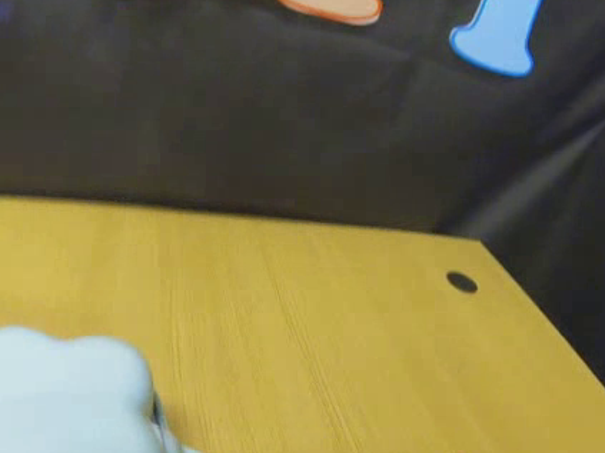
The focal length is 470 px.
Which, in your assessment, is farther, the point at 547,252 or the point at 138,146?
the point at 547,252

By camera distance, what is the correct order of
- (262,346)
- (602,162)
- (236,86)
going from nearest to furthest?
(262,346) → (236,86) → (602,162)

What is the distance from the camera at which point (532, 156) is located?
0.750m

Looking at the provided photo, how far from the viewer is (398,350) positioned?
0.485 m

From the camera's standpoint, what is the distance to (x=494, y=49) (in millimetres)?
599

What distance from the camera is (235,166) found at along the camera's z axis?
0.610 metres

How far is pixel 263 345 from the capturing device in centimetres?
44.4

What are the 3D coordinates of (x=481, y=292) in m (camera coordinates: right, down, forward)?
(0.272, 0.109, 0.651)

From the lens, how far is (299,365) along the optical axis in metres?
0.429

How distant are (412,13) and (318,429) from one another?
0.567 metres

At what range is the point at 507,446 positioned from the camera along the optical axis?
38.2 cm

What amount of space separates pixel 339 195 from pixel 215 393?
1.344ft

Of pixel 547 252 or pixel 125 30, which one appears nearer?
pixel 125 30

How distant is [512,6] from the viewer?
55.9cm

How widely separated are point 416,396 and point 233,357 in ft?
0.627

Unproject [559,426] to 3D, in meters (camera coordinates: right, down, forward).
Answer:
(0.299, 0.257, 0.422)

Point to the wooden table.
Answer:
(343, 336)

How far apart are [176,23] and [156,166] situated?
21.2 centimetres
